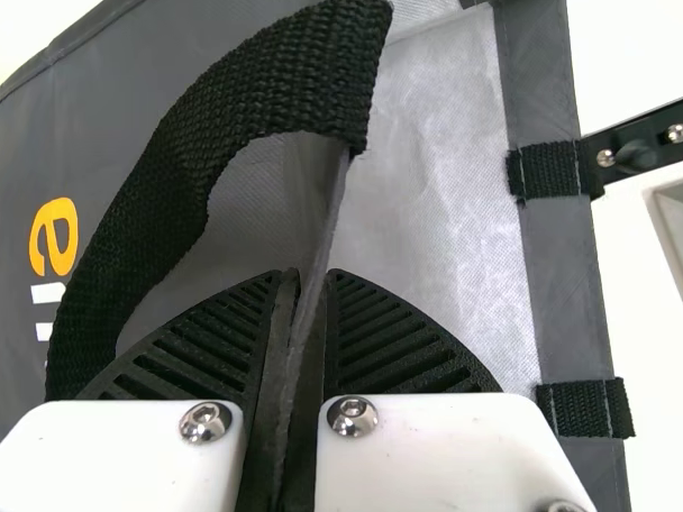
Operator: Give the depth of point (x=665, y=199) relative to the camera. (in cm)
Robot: Roughly 43.2 cm.
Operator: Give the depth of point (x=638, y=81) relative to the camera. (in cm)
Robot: Roughly 38.7 cm.
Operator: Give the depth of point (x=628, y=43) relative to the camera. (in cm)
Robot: Roughly 39.0 cm.
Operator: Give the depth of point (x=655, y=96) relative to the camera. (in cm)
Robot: Roughly 37.9 cm.
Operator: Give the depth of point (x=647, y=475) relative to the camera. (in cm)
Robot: Roughly 40.9 cm.
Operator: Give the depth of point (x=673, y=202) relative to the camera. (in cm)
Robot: Roughly 42.8 cm.
